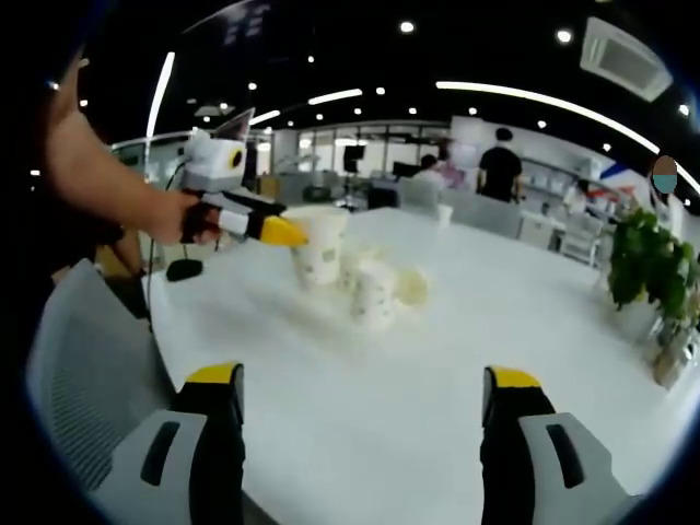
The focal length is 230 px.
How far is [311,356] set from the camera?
0.328m

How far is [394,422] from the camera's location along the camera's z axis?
0.224 meters

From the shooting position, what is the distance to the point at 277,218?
246 mm

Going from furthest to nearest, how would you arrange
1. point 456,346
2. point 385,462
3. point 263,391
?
point 456,346, point 263,391, point 385,462

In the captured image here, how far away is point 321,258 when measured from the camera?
0.909 feet

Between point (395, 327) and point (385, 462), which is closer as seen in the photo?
point (385, 462)

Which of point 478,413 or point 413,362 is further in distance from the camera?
point 413,362

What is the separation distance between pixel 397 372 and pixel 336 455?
0.155 metres

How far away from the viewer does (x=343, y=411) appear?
0.239 meters

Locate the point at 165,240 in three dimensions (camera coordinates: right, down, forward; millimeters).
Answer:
(-252, -32, 231)

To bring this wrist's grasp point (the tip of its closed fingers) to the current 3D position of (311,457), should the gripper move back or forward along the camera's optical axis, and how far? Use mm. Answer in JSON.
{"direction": "forward", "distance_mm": 44}

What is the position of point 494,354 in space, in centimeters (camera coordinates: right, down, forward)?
(23.9, 15.7, 32.7)

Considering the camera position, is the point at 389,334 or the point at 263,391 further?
the point at 389,334

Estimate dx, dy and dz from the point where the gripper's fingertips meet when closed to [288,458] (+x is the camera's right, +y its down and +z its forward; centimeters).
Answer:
(-8.0, 14.3, 3.9)

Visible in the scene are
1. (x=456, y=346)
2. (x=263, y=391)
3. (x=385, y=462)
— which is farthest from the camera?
(x=456, y=346)

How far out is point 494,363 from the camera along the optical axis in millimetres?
306

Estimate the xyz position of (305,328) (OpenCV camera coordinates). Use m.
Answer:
(-0.087, 0.112, 0.385)

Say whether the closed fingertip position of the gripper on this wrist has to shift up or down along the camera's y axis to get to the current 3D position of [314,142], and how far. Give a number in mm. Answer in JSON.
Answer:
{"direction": "up", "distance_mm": 3281}

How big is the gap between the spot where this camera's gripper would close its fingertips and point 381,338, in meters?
0.256

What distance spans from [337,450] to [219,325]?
0.985ft

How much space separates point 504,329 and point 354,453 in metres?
0.375

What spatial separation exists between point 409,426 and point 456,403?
7.4 cm

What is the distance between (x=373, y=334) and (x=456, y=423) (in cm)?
20.6

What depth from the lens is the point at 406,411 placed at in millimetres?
239

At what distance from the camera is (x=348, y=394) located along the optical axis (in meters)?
0.266

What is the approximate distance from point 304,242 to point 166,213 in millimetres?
188

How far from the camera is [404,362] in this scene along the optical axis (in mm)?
323
